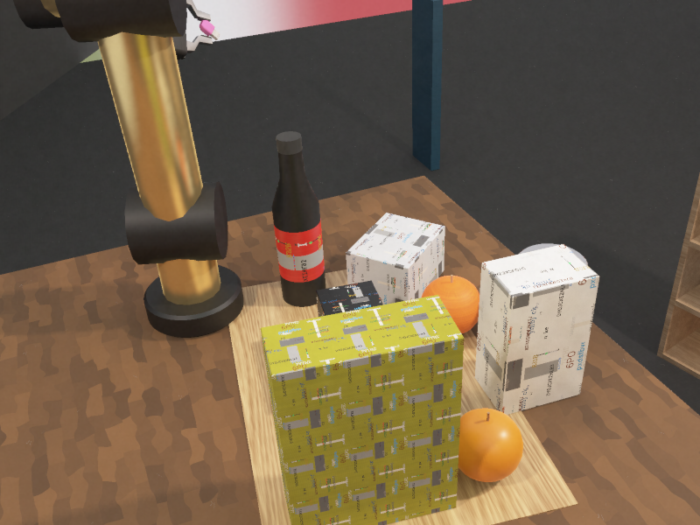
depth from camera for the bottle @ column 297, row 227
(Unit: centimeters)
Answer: about 90.8 cm
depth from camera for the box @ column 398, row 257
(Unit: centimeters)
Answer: about 92.9 cm
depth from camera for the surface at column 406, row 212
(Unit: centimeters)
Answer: about 117.9 cm
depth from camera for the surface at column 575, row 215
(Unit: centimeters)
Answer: about 285.2 cm
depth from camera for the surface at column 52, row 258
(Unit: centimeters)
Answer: about 277.5 cm
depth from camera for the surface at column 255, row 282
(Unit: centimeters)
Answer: about 103.3 cm
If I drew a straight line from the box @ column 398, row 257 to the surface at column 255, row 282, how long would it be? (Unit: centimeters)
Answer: about 22.3 cm
